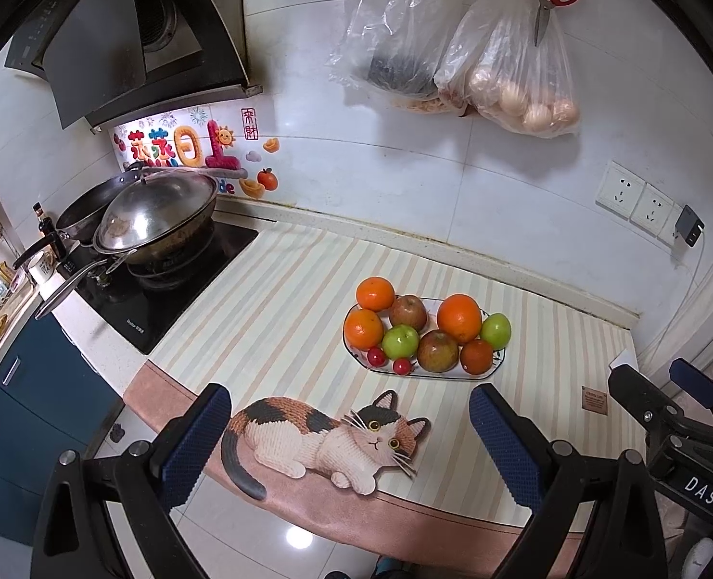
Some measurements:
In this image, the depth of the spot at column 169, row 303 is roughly 53 cm.
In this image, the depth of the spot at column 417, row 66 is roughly 30 cm.
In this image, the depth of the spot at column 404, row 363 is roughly 41 cm.
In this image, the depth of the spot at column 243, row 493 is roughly 31 cm.
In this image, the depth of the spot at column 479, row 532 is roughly 27 cm.
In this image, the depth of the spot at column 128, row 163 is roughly 81 cm.
